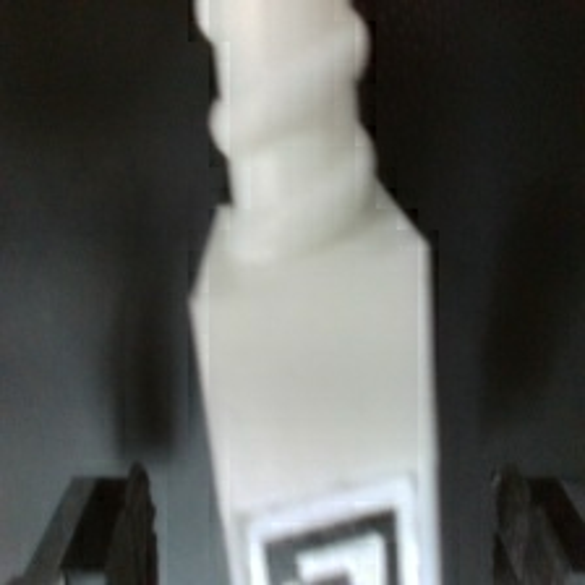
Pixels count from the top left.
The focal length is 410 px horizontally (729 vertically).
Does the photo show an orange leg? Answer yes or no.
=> no
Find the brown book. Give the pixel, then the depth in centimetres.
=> I can't answer that: there isn't a brown book in the photo.
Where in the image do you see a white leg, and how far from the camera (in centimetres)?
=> (314, 314), 5.5 centimetres
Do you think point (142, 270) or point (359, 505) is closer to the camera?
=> point (359, 505)
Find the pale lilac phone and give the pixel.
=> This image doesn't seem to have a pale lilac phone in it.
